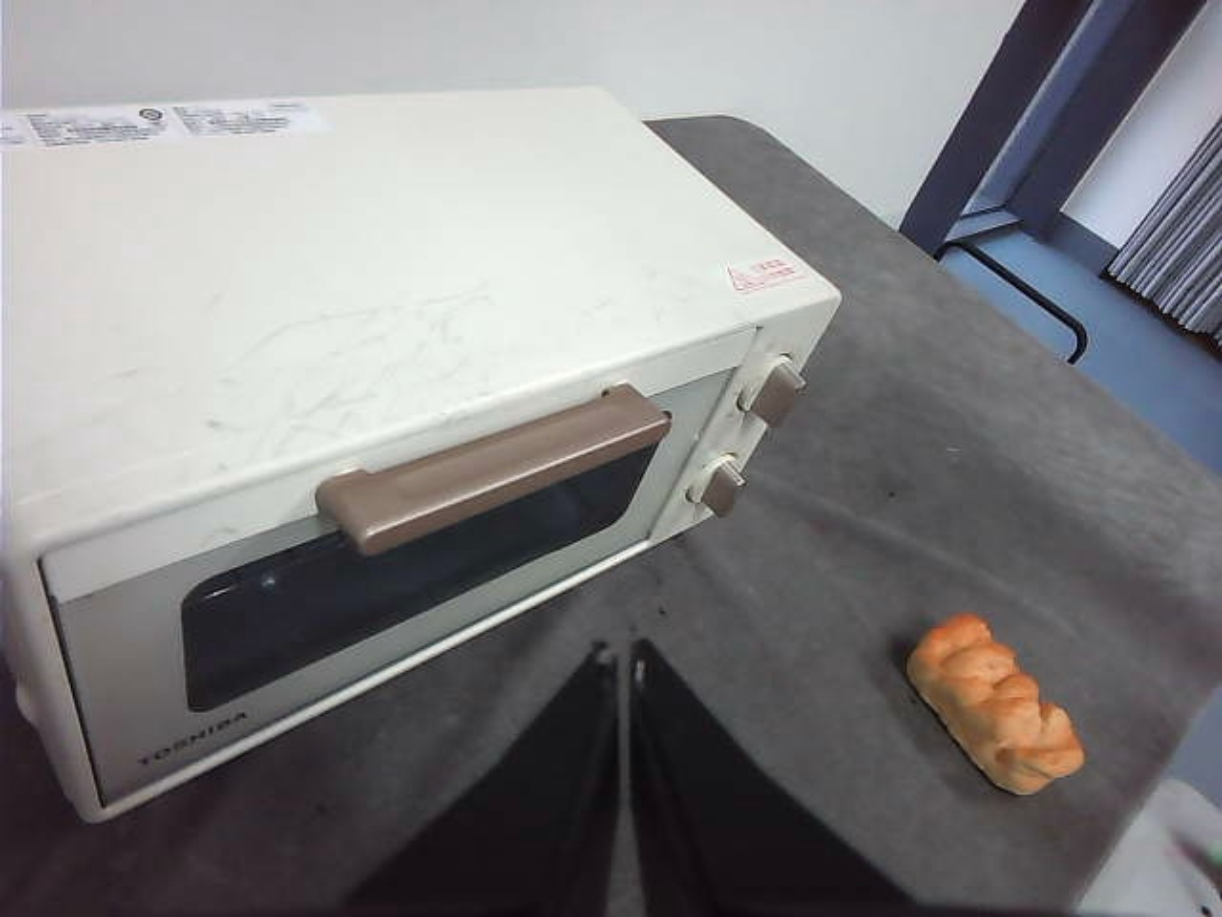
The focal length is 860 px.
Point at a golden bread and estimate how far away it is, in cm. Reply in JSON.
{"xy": [991, 702], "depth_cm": 50.3}
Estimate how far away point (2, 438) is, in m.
0.23
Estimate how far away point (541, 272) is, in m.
0.36
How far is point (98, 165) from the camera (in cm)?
32.6
